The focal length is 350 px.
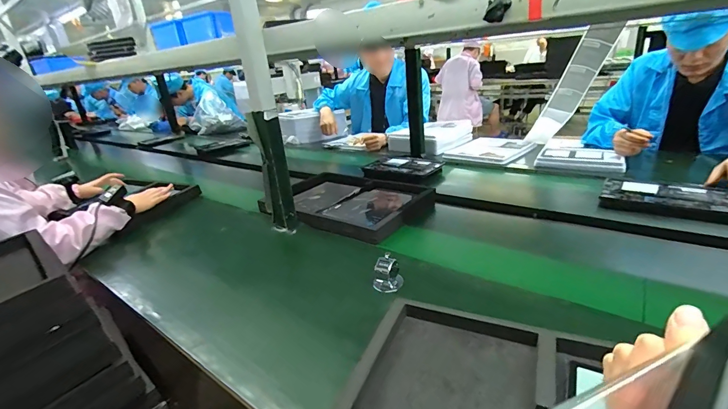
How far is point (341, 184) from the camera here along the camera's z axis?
1.17m

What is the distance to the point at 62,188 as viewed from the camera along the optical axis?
1.25 meters

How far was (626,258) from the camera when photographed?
0.81 metres

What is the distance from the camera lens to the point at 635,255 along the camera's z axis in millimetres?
811

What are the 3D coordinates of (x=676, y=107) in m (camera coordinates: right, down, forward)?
(1.124, -0.349, 1.273)

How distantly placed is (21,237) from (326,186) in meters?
0.74

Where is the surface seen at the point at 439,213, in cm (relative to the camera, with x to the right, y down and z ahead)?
(21.4, 2.7, 100.2)

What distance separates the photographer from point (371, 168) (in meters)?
1.31

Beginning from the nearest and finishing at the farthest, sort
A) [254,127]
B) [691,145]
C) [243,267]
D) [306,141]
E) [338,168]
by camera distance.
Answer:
[243,267] < [254,127] < [691,145] < [338,168] < [306,141]

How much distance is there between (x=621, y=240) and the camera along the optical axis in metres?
0.86

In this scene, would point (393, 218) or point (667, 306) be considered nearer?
point (667, 306)

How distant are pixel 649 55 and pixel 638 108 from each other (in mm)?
222

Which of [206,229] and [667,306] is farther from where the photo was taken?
[206,229]

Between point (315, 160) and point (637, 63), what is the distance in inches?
56.25

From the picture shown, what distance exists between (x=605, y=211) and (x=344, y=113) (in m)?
1.59

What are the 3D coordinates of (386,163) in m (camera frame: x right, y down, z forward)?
(0.085, -0.156, 1.361)

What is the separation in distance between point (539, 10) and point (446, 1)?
0.435ft

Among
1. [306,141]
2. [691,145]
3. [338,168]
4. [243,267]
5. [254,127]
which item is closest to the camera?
[243,267]

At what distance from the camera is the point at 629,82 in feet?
4.60

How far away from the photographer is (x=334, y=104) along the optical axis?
215.9cm

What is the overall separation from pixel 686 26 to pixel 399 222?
3.550 feet

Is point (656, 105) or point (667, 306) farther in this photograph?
point (656, 105)

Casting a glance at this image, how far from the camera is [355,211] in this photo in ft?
3.08
